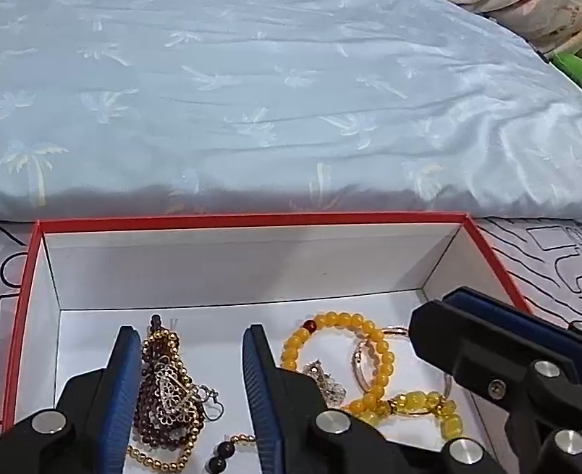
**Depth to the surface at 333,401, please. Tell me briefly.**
Around 21.2 centimetres.

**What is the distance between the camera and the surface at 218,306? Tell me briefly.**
Looks like 23.8 centimetres.

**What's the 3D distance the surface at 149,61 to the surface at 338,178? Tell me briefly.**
About 19.8 centimetres.

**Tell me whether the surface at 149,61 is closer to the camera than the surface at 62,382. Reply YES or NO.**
NO

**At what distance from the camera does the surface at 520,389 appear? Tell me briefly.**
Its depth is about 9.5 centimetres.

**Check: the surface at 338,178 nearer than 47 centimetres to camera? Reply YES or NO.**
YES

